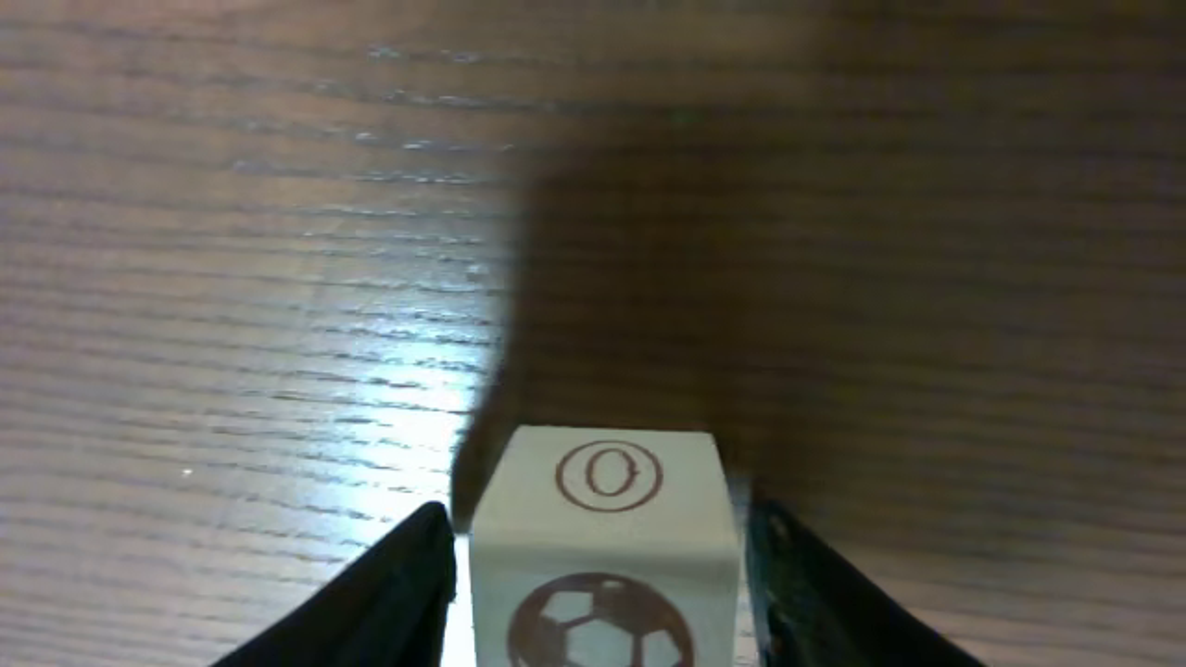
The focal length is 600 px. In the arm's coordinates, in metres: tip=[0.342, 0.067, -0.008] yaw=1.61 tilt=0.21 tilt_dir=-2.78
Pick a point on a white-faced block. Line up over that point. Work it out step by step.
White-faced block: pixel (597, 545)
Going straight down, the gripper lands at: (586, 551)
Offset right in the image ≈ 0.003 m
Offset up in the image ≈ 0.016 m
Image right, in the arm's axes = (cos(yaw), sin(yaw)) = (cos(1.61), sin(1.61)) = (-0.039, 0.999)
Image up, in the arm's axes = (-sin(yaw), cos(yaw)) = (-0.999, -0.039)
Move = offset right * image right + offset up * image up = 0.003 * (-0.039, 0.999) + 0.016 * (-0.999, -0.039) = (-0.016, 0.002) m
New position = tip + move = (0.342, 0.067) + (-0.016, 0.002) = (0.326, 0.069) m
Length of the move = sqrt((-0.016)^2 + 0.002^2) = 0.016 m
Already lined up (within 0.02 m)? 0.016 < 0.02, so yes
